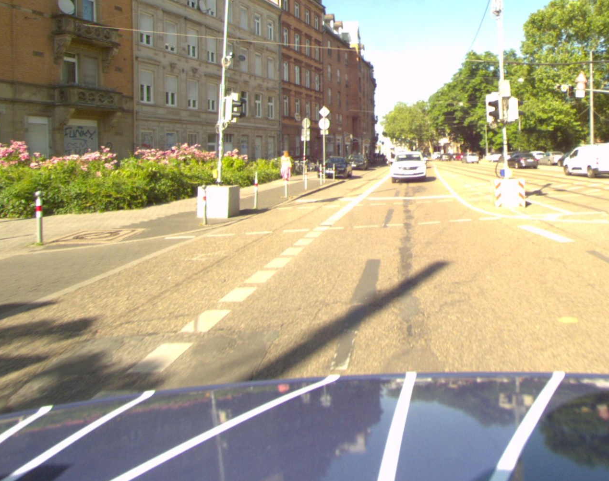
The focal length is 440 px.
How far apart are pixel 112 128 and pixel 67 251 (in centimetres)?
1873

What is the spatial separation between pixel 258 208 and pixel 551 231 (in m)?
8.77

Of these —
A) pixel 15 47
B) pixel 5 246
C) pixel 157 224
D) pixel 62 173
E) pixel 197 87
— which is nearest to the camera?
pixel 5 246

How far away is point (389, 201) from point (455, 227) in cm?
476

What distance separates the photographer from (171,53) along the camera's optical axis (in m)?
29.0

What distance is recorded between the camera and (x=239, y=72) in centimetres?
3468

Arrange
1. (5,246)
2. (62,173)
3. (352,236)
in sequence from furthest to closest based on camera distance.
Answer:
(62,173) > (5,246) > (352,236)

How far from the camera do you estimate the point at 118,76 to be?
2632cm

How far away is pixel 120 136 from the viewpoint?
2699cm

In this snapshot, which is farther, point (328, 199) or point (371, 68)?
point (371, 68)

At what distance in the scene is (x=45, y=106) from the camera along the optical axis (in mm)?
23439

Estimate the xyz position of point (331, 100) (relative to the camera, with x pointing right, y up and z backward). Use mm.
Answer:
(3305, 16007, -49610)

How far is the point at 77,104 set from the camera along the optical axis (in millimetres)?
23557

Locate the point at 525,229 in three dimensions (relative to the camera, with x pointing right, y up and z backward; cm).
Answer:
(491, 14, -902)

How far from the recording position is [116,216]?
1335 cm

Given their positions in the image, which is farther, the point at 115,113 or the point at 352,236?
the point at 115,113

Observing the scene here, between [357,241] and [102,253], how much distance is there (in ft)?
14.4

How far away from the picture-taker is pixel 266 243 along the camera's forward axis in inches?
346

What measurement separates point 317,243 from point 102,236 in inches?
188

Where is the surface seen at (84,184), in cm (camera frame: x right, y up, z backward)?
(-578, 169, -1384)

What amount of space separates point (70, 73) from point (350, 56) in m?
35.3

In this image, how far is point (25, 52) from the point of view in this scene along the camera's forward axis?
73.4ft

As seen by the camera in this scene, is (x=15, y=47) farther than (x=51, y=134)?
No
